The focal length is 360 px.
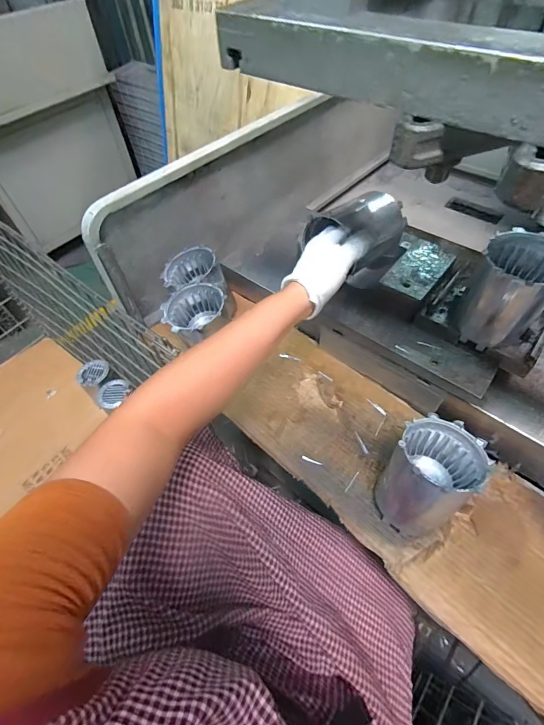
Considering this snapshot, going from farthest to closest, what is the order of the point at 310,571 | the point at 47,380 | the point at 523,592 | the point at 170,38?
the point at 170,38, the point at 47,380, the point at 310,571, the point at 523,592

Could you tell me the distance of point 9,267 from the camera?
0.950 metres

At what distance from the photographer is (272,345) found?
0.408m

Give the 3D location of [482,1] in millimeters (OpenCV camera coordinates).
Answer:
(248, -427, 427)

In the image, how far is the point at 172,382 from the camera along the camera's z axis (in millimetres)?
356

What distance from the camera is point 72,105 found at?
1640 millimetres

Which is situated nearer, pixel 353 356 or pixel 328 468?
pixel 328 468

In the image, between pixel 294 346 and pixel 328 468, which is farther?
pixel 294 346

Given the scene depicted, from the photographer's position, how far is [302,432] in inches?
21.23

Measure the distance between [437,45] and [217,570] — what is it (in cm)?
51.5

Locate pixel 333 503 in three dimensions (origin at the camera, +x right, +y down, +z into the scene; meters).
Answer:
(0.081, 0.186, 0.477)

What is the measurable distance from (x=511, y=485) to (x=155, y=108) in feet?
7.635

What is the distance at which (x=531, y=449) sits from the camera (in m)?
0.481

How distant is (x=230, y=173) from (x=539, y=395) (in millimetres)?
626

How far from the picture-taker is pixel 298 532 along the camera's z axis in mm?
516

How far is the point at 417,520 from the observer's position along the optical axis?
421 millimetres

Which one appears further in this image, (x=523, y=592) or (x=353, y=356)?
(x=353, y=356)

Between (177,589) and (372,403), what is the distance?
1.177ft

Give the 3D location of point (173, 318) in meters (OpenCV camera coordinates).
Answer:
(-0.154, -0.069, 0.566)

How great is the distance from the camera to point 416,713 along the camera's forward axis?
2.631 feet

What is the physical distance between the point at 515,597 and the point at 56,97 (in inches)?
80.18

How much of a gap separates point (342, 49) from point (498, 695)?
131.9cm

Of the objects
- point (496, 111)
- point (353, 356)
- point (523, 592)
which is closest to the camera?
point (496, 111)
